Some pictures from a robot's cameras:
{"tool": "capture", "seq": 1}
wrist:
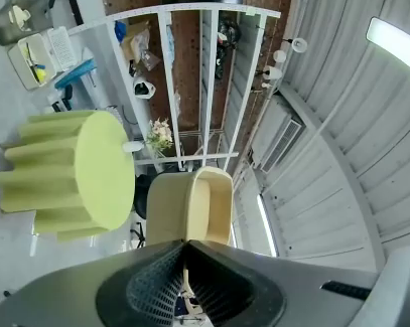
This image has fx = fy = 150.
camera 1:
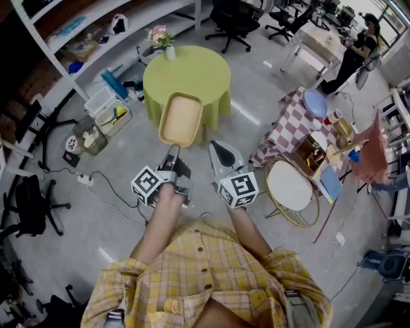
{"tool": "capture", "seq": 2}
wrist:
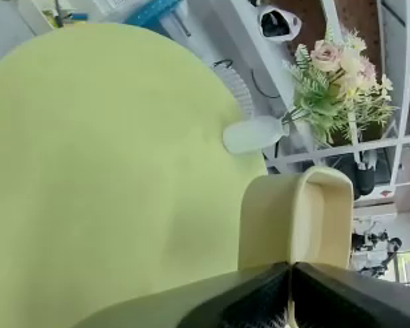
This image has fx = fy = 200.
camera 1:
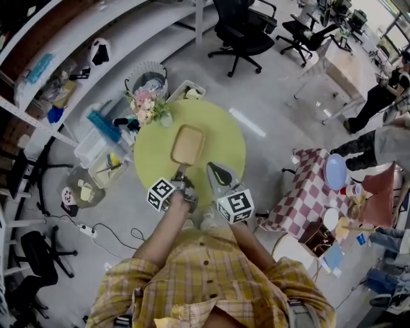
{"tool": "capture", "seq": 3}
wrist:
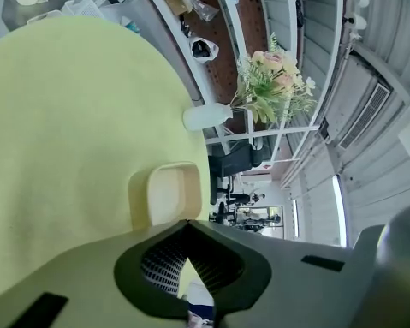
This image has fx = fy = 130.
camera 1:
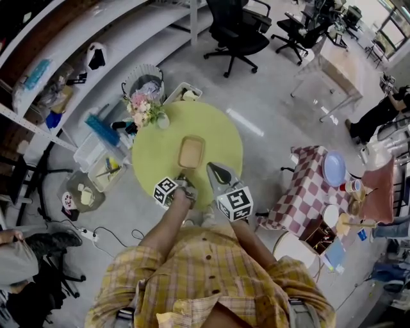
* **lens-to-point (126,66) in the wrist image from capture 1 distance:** 1.276 m.
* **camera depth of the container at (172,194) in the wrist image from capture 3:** 0.272 m.
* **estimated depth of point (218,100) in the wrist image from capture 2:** 0.441 m.
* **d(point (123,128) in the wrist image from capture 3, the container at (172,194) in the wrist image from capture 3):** 0.169 m.
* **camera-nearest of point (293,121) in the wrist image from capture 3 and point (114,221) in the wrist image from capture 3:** Point (114,221) in the wrist image from capture 3.
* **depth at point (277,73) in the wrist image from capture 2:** 1.225 m.
